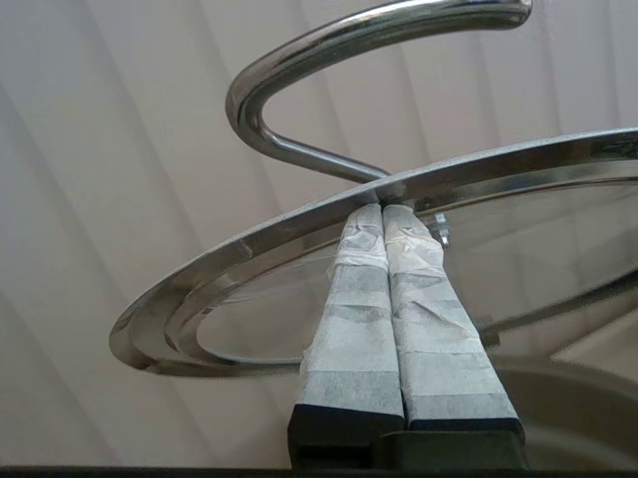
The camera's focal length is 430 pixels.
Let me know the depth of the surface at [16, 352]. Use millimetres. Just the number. 382
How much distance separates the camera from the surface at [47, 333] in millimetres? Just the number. 385
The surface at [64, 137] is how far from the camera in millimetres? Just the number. 342
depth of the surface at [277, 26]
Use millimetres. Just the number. 348
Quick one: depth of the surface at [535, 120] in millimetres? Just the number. 422
